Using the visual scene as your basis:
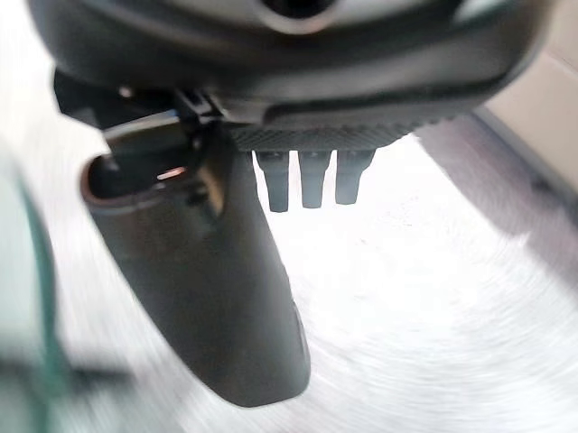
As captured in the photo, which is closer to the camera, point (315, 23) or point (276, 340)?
point (315, 23)

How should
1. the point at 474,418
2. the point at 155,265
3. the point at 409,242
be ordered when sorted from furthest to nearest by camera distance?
1. the point at 409,242
2. the point at 474,418
3. the point at 155,265

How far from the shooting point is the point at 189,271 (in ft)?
0.217

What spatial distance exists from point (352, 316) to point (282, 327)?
378 mm

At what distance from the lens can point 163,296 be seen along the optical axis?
0.221ft

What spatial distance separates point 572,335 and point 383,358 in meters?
0.288

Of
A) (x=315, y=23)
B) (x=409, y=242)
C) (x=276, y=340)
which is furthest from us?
(x=409, y=242)

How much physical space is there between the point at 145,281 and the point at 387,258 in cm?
47.5

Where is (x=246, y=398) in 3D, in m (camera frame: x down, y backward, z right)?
(0.062, -0.097, -0.015)

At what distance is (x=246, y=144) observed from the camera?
6.7 cm

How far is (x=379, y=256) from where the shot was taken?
49.1 cm

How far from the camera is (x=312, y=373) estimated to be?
0.396 m

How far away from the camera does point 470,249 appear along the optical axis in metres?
0.486

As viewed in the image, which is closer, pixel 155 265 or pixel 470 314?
pixel 155 265

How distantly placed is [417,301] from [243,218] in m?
0.451

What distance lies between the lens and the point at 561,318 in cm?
41.5

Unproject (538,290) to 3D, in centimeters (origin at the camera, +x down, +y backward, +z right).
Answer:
(10.8, -43.9, 40.3)

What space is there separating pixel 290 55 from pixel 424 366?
46.2cm

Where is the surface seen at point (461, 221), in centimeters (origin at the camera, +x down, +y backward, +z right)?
(-0.4, -52.2, 33.0)

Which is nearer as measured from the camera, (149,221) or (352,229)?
(149,221)

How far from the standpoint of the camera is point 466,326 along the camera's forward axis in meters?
0.416

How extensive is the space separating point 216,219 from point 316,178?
0.193 ft

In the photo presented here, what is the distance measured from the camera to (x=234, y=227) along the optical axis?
6.7cm
